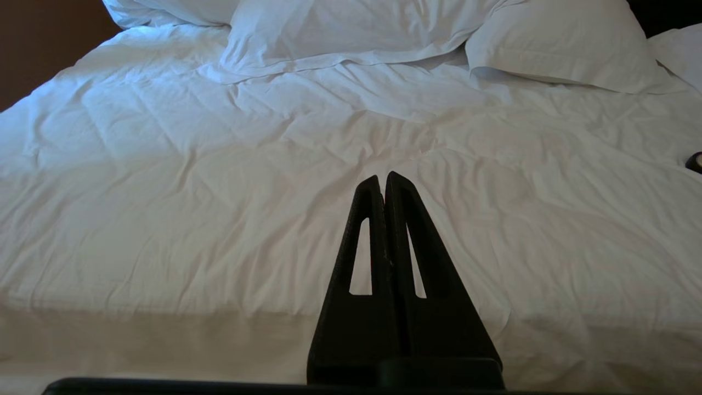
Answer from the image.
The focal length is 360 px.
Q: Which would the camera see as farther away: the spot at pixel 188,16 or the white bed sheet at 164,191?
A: the spot at pixel 188,16
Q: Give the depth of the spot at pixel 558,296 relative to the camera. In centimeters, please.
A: 45.0 cm
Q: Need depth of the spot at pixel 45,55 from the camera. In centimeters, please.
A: 181.0 cm
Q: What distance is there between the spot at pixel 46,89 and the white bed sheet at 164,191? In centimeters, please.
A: 57.0 cm
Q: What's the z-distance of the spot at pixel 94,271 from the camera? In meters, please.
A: 0.502 m
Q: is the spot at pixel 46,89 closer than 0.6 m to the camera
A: no
